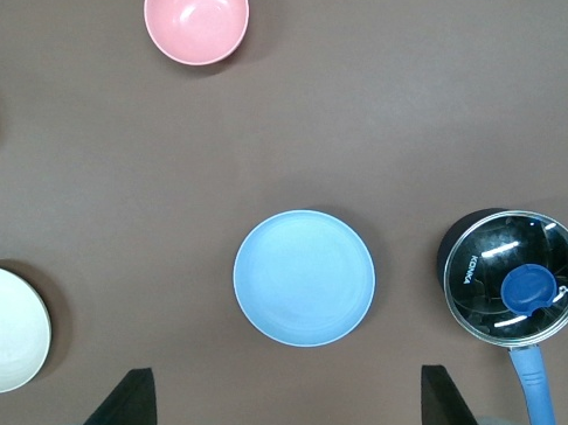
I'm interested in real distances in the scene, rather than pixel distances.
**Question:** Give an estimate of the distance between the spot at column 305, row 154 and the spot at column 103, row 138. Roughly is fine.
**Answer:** 29 cm

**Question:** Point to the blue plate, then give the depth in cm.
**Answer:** column 304, row 277, 63 cm

